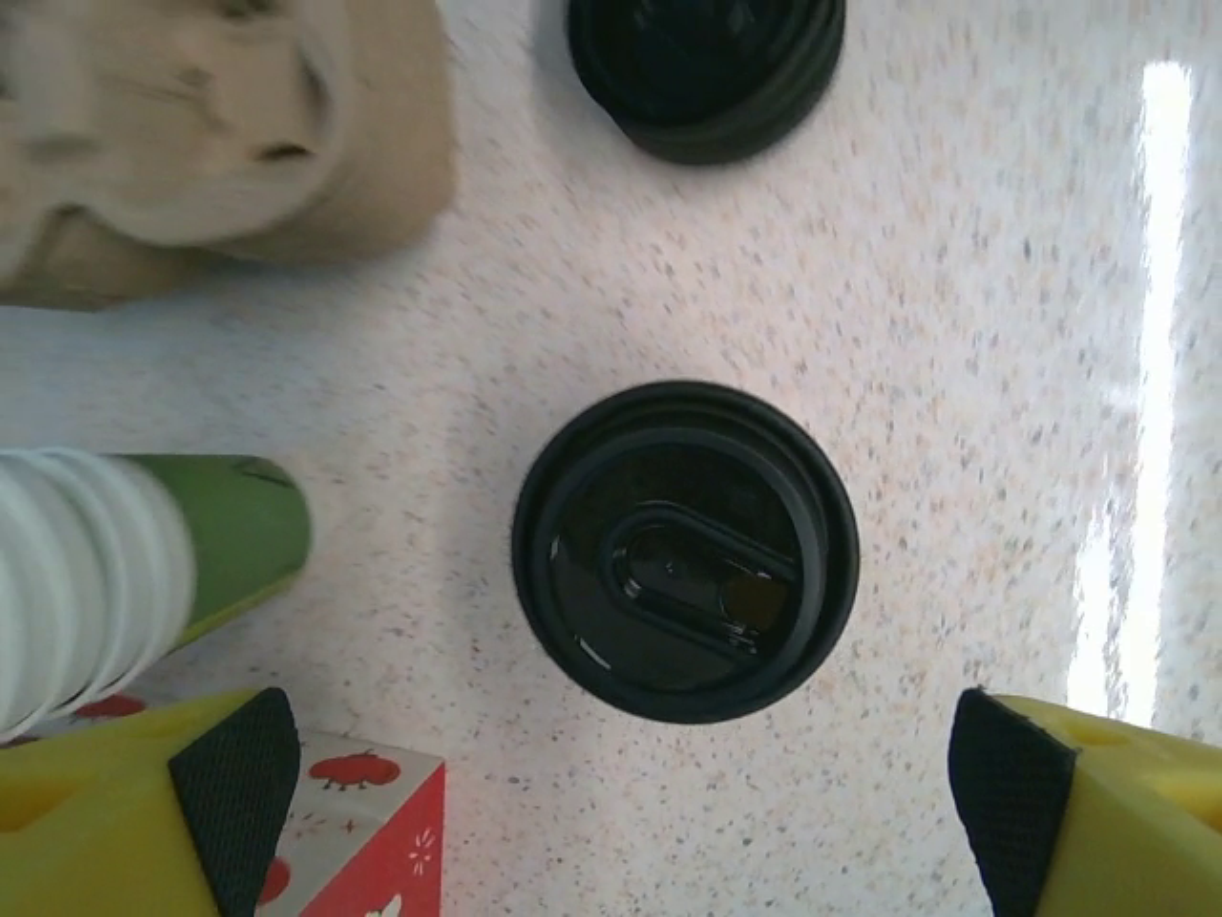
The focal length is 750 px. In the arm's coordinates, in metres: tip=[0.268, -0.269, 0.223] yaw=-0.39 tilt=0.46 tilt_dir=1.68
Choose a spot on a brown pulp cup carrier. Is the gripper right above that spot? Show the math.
Brown pulp cup carrier: pixel (210, 134)
Where the gripper would land: (709, 574)
Gap right in the image ≈ -0.181 m
Gap up in the image ≈ 0.135 m
Image right, in the arm's axes = (cos(yaw), sin(yaw)) = (cos(-0.39), sin(-0.39)) = (0.925, -0.380)
Image up, in the arm's axes = (-sin(yaw), cos(yaw)) = (0.380, 0.925)
Move = gap right × image right + gap up × image up = -0.181 × (0.925, -0.380) + 0.135 × (0.380, 0.925) = (-0.116, 0.194) m
Target = tip + move = (0.268, -0.269) + (-0.116, 0.194) = (0.152, -0.075) m
Length of the move = √((-0.116)² + 0.194²) = 0.226 m
Lined up (within 0.02 m)? 0.226 ≥ 0.02, so no
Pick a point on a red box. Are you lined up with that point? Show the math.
Red box: pixel (363, 837)
Where the gripper would land: (709, 574)
Gap right in the image ≈ -0.136 m
Gap up in the image ≈ -0.123 m
Image right, in the arm's axes = (cos(yaw), sin(yaw)) = (cos(-0.39), sin(-0.39)) = (0.925, -0.380)
Image up, in the arm's axes = (-sin(yaw), cos(yaw)) = (0.380, 0.925)
Move = gap right × image right + gap up × image up = -0.136 × (0.925, -0.380) + (-0.123) × (0.380, 0.925) = (-0.173, -0.062) m
Target = tip + move = (0.268, -0.269) + (-0.173, -0.062) = (0.095, -0.331) m
Length of the move = √((-0.173)² + (-0.062)²) = 0.184 m
Lined up (within 0.02 m)? 0.184 ≥ 0.02, so no
